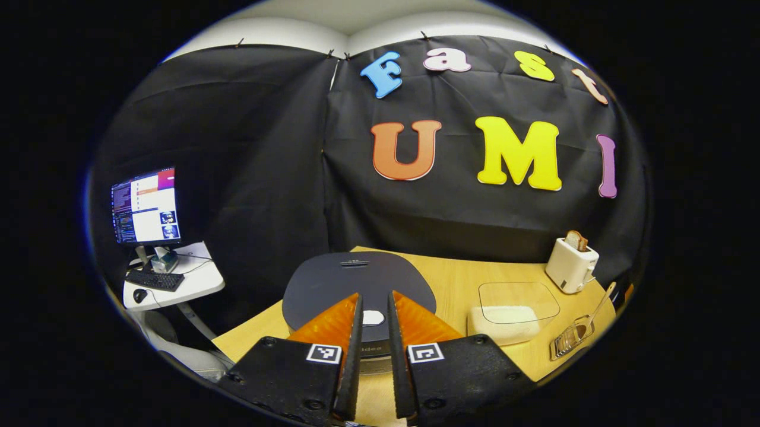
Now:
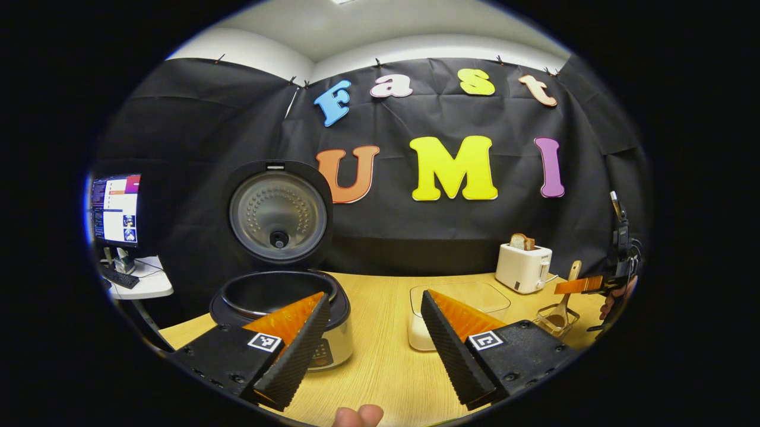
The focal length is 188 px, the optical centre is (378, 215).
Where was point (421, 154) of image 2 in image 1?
[487, 134]
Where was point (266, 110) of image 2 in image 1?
[307, 83]
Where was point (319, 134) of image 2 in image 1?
[371, 107]
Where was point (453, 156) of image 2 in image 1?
[521, 141]
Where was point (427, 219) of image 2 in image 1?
[491, 204]
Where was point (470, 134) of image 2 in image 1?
[537, 120]
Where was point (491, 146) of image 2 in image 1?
[558, 134]
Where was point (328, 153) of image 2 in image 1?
[384, 127]
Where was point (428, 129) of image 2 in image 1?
[494, 108]
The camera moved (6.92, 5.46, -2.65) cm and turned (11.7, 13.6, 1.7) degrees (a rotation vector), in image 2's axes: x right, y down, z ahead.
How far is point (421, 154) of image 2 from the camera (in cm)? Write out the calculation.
Same point in image 1: (487, 134)
Lens distortion: too large to triangulate
Depth by eye ≈ 66.8 cm
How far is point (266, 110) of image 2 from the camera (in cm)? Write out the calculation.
Same point in image 1: (307, 83)
Lens distortion: too large to triangulate
Depth by eye ≈ 76.5 cm
